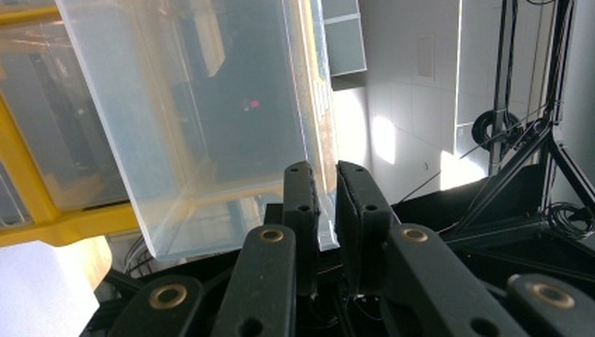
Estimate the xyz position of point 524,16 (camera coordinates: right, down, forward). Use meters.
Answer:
(1.104, -0.740, 1.470)

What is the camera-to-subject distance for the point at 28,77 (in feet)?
0.578

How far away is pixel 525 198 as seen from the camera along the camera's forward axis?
4.436ft

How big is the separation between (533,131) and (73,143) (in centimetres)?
161.5

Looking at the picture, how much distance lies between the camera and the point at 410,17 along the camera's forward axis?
109.70 inches

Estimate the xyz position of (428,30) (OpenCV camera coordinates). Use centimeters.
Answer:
(111.7, -117.1, 256.6)

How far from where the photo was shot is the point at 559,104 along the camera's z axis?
1237 mm

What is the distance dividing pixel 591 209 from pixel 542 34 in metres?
1.161

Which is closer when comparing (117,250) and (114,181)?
(114,181)

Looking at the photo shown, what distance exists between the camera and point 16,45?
17.0 centimetres

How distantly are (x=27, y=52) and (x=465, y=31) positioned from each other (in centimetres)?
242.3

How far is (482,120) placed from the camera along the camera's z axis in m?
1.665

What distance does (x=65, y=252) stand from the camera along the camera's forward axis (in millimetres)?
365

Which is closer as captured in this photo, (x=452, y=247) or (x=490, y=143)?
(x=452, y=247)

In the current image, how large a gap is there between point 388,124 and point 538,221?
2.607 m

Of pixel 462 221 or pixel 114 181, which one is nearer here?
pixel 114 181

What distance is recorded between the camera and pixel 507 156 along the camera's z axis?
1552 millimetres

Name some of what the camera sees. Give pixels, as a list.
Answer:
- clear plastic drawer [211,132]
